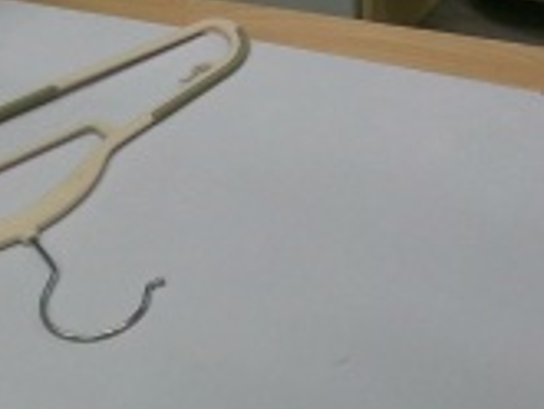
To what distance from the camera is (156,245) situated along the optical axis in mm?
319

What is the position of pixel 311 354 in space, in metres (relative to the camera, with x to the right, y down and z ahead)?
(0.014, 0.055, 0.266)

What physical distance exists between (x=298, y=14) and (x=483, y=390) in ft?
1.227

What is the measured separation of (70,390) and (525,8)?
187.9cm

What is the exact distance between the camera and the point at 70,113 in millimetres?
421

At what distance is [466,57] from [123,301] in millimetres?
294

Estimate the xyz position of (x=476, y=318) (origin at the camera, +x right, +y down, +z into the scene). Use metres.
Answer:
(0.075, 0.043, 0.277)

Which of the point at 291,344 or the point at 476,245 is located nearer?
the point at 291,344

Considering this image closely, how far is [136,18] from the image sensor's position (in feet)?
1.892

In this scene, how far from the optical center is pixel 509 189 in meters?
0.338

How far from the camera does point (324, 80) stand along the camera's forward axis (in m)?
0.432

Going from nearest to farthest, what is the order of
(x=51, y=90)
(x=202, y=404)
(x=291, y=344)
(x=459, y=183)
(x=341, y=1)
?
(x=202, y=404) < (x=291, y=344) < (x=459, y=183) < (x=51, y=90) < (x=341, y=1)

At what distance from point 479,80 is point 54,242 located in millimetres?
275

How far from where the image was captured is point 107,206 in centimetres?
34.5

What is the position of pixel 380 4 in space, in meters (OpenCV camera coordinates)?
(0.231, -0.435, 1.612)

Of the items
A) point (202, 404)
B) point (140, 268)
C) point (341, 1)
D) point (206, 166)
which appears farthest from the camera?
point (341, 1)

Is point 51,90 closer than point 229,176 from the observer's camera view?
No

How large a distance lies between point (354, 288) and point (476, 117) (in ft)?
0.472

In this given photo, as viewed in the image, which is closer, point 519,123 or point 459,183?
point 459,183

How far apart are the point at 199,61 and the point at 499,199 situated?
0.215 metres

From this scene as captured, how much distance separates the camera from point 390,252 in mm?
308

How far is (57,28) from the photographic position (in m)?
0.526

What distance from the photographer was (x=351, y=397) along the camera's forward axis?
0.822 ft
